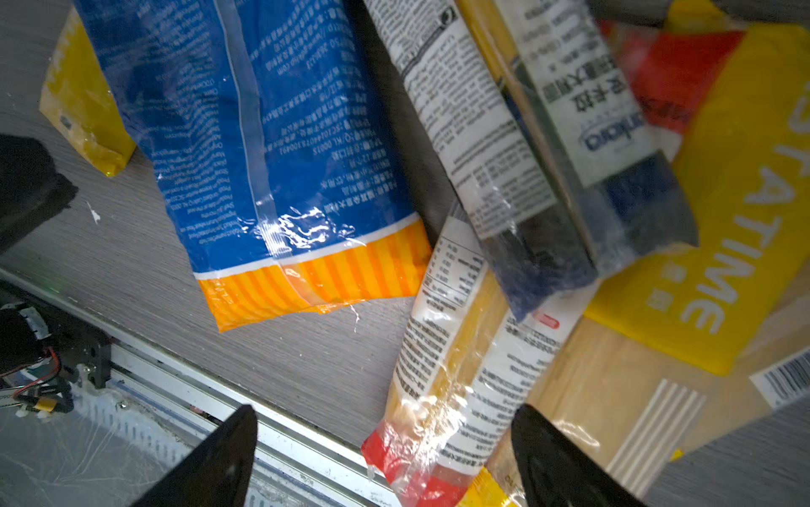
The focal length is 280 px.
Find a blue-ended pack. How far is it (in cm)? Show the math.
Position in the image: (249, 102)
Endpoints: (157, 179), (378, 98)
Apparent size = sqrt((378 - 157)^2 + (179 - 98)^2) = 235 px
Real size ≈ 14.4 cm
Distance from the camera = focal length * real size / apparent size = 280 * 14.4 / 235 = 17.2 cm
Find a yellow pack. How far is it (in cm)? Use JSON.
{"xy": [77, 102], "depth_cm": 21.0}
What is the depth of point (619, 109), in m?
0.109
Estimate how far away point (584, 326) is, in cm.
14.5
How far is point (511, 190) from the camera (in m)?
0.119
